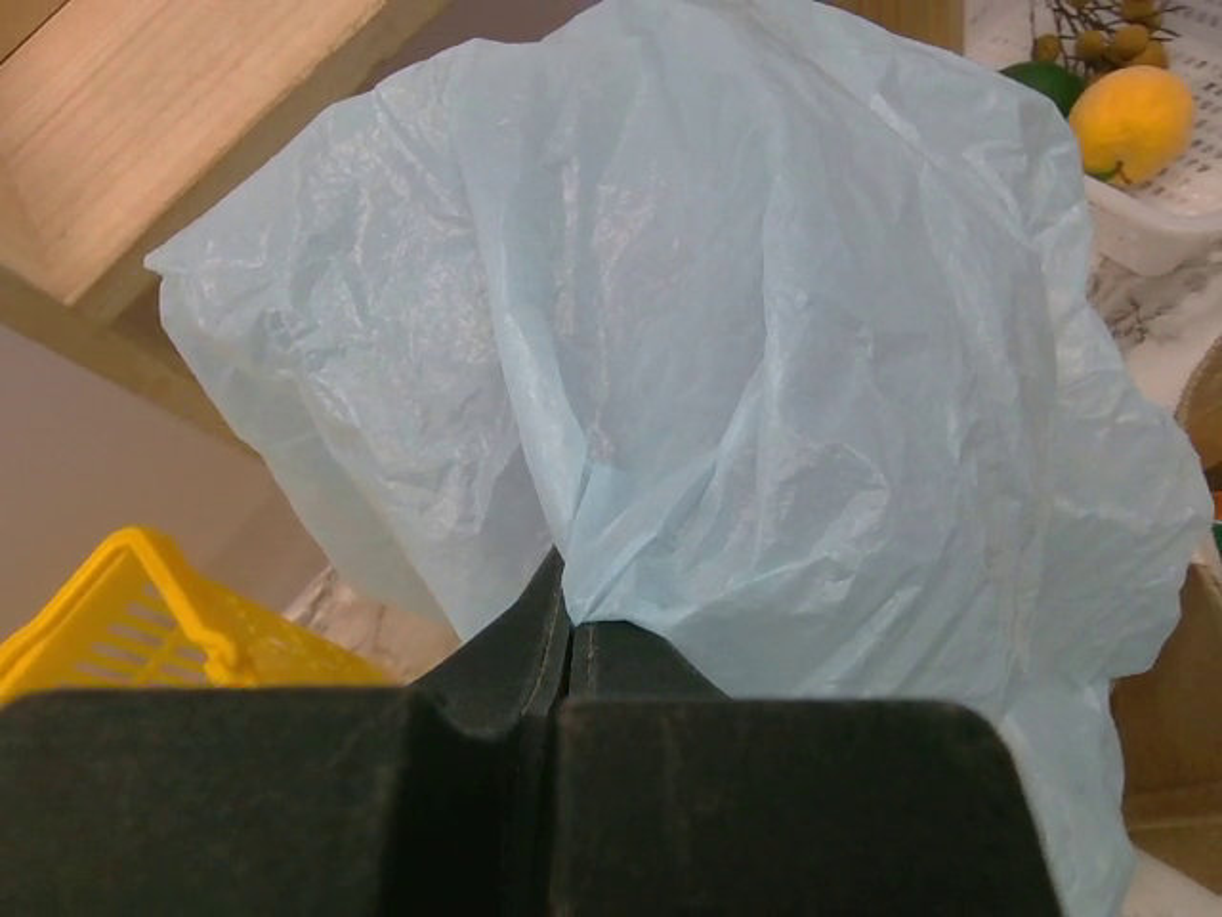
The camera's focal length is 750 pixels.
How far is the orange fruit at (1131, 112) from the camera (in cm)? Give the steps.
Real size ≈ 7.8 cm
Endpoints: (1118, 72), (1154, 179)
Apparent size = √((1154 - 1118)² + (179 - 72)²) = 113 px
Distance = focal length × real size / apparent size = 750 × 7.8 / 113 = 51.8 cm
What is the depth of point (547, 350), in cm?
11.8
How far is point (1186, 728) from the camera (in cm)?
29.0
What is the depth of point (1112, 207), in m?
0.455
